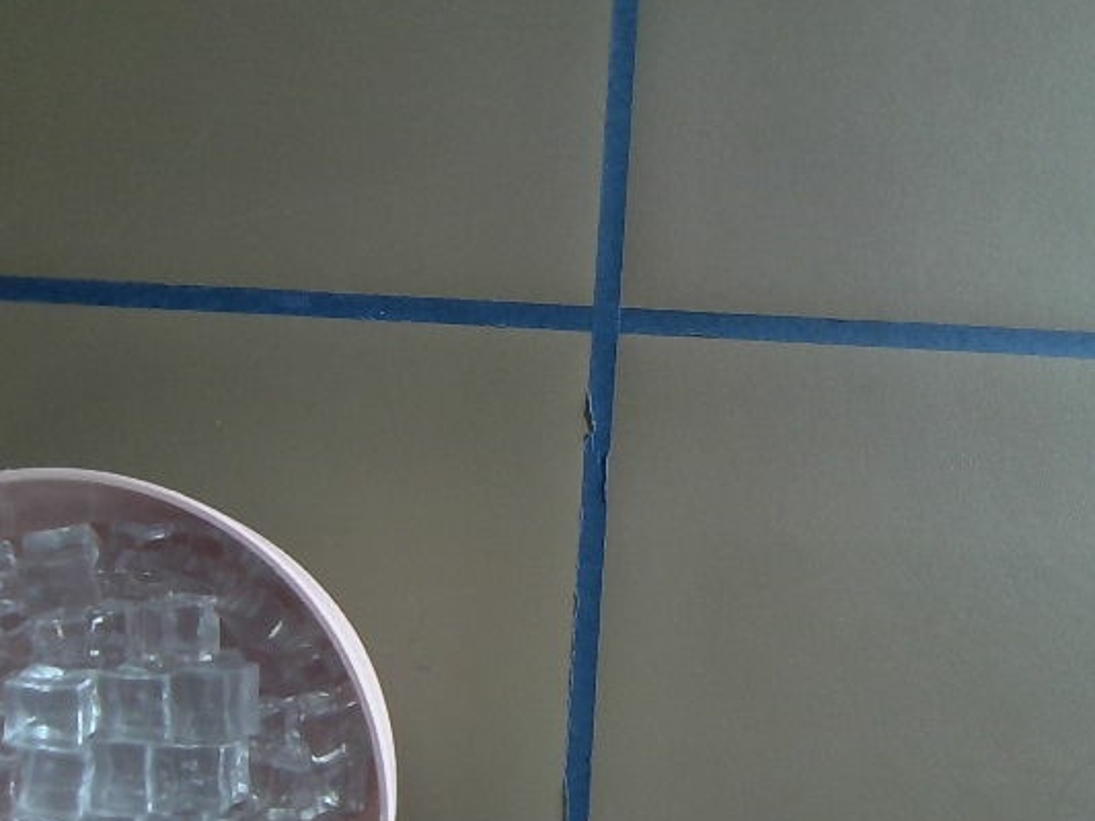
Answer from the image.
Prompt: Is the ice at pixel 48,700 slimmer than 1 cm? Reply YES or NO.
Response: NO

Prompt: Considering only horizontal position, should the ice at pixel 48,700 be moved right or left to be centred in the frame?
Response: right

